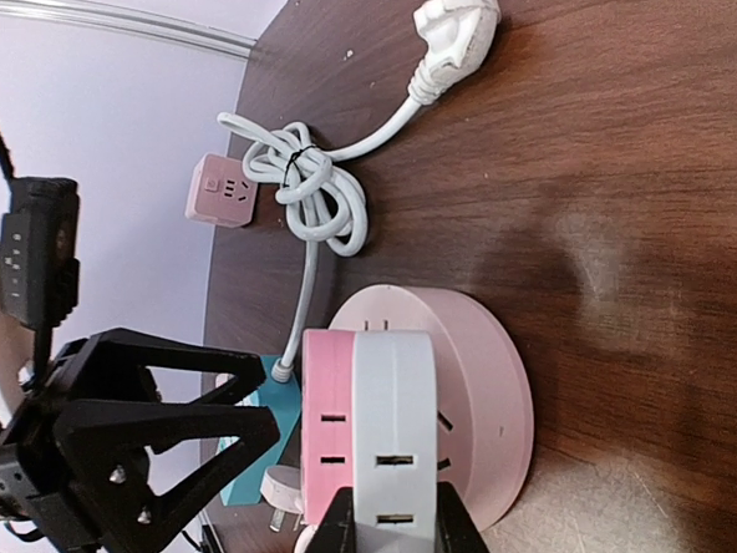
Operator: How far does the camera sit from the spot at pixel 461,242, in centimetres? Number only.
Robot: 16.0
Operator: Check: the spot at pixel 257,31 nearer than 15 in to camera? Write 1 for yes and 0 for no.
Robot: 0
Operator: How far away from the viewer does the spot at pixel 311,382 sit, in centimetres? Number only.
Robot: 11.8
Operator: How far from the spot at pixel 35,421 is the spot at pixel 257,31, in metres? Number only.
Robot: 0.632
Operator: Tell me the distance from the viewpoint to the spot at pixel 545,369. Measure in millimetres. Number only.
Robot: 122
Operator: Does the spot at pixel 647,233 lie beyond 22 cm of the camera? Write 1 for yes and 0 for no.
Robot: 0
